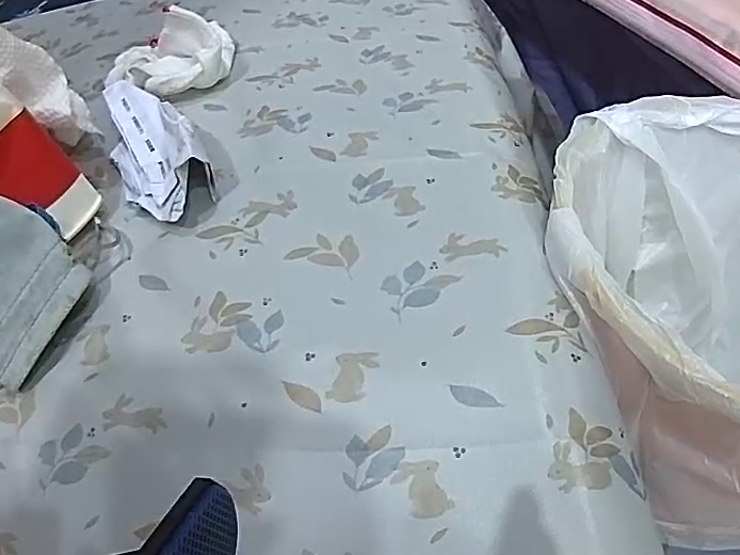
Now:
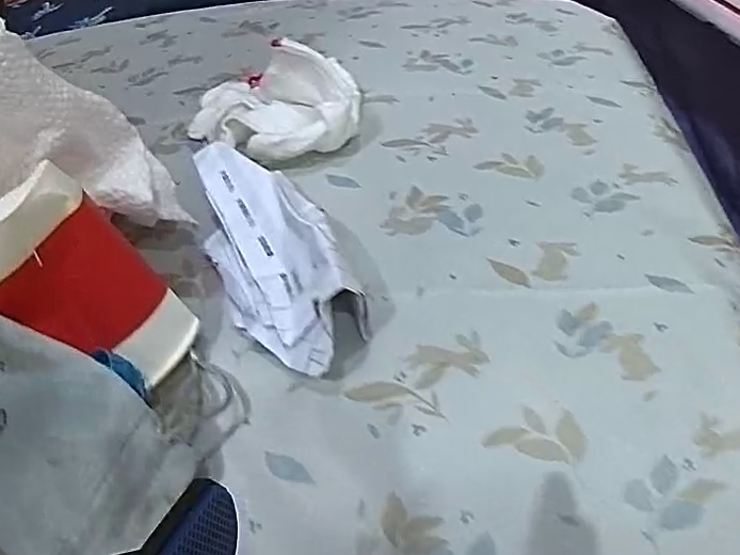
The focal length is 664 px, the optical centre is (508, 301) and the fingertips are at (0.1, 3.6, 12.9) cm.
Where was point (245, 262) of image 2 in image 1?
[135, 157]
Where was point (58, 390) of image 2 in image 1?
[2, 229]
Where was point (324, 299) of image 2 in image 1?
[180, 165]
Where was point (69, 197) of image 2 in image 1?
[14, 106]
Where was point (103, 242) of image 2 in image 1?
[39, 140]
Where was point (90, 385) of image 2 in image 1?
[24, 224]
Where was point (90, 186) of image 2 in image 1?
[30, 107]
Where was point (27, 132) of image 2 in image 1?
out of view
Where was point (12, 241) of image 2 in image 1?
out of view
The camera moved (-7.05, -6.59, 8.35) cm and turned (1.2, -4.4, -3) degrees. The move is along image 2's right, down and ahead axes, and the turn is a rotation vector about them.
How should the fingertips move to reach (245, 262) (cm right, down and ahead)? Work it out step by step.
Same point in image 1: (135, 157)
Lens distortion: too large to triangulate
Depth ≈ 24.7 cm
Right of the camera ≈ -10.4 cm
Down from the camera ≈ -1.5 cm
From the fingertips = (right, down, depth) - fingertips = (-10.4, -1.5, 24.7) - (0.1, 3.6, 12.9) = (-10.5, -5.1, 11.8) cm
Between the fingers? no
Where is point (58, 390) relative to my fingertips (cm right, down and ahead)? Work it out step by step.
Same point in image 1: (2, 229)
Lens distortion: too large to triangulate
Depth ≈ 16.6 cm
Right of the camera ≈ -13.7 cm
Down from the camera ≈ 2.7 cm
From the fingertips = (right, down, depth) - fingertips = (-13.7, 2.7, 16.6) - (0.1, 3.6, 12.9) = (-13.8, -0.9, 3.7) cm
Between the fingers? no
